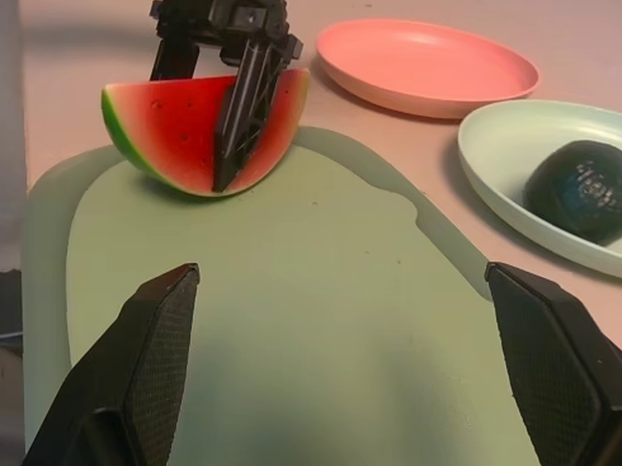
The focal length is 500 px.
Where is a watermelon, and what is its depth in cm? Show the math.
Position in the image: (160, 123)
Edge pixels: (204, 79), (213, 194)
Apparent size = √((213 - 204)² + (194 - 79)²) = 115 px
True size ≈ 5.8 cm
Depth = focal length × true size / apparent size = 500 × 5.8 / 115 = 25.2 cm
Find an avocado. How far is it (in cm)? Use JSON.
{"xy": [585, 188], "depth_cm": 24.7}
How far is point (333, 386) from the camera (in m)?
0.19
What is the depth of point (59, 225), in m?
0.24
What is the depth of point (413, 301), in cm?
22.9
